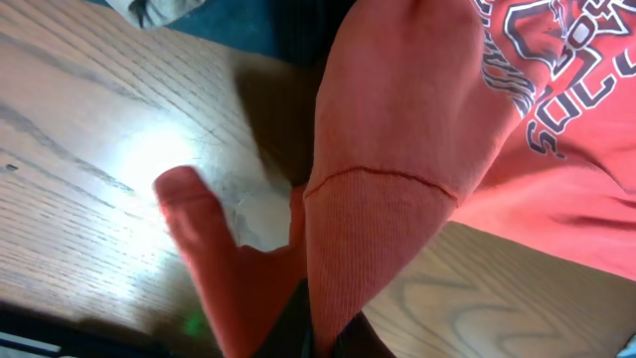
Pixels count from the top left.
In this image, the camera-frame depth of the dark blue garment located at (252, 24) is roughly 18.6 cm.
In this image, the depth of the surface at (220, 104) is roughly 23.3 cm.
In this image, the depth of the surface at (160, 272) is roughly 27.2 cm.
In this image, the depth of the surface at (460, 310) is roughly 37.4 cm.
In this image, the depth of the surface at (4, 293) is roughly 24.9 cm.
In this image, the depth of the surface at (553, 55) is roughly 25.9 cm.
